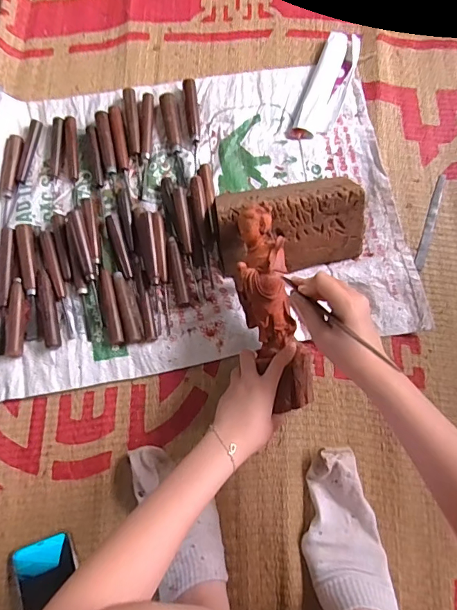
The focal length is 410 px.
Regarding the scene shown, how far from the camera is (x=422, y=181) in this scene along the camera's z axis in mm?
647

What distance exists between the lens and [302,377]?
20.40 inches

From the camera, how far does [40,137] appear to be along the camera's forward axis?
0.679 meters

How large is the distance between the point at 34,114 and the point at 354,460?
729 mm

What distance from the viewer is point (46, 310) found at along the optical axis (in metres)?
0.605

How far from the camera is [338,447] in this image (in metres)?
0.562

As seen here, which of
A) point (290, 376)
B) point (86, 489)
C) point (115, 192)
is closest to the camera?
point (290, 376)

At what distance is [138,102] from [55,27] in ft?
0.785

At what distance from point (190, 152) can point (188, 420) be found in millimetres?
417

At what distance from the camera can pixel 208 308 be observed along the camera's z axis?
61.0cm

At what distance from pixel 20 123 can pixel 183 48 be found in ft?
1.011

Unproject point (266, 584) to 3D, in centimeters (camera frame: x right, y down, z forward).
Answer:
(4.9, 35.8, 52.9)

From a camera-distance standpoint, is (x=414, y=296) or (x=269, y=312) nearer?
(x=269, y=312)

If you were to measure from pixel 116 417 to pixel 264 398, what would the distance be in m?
0.228

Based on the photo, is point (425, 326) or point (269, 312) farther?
point (425, 326)

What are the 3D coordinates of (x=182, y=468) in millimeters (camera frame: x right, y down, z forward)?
(-46, 163, 413)

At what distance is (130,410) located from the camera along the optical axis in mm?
584

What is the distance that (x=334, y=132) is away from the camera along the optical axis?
658 millimetres

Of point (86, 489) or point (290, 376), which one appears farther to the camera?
point (86, 489)

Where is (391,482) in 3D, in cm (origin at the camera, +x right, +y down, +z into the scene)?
(21.9, 23.8, 55.4)

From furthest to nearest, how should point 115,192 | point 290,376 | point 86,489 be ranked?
1. point 115,192
2. point 86,489
3. point 290,376

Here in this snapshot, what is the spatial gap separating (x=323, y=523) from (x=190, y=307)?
337 mm

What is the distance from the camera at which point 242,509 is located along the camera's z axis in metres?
0.547
